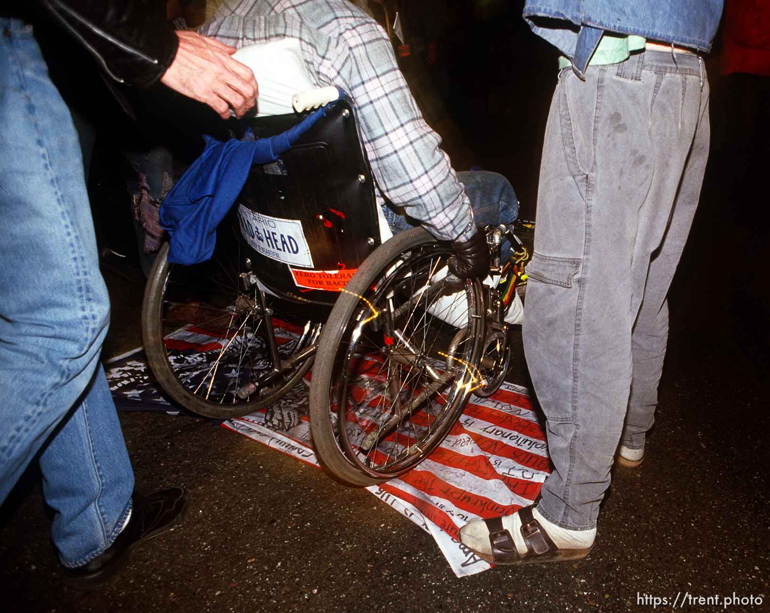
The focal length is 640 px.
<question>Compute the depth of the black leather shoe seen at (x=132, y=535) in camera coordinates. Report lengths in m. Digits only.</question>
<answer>1.41</answer>
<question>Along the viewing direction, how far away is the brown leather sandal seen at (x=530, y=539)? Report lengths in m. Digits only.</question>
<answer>1.34</answer>
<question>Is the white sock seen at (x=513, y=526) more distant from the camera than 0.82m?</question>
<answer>yes</answer>
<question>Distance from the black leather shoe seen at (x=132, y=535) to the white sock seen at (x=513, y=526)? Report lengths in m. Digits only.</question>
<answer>0.83</answer>
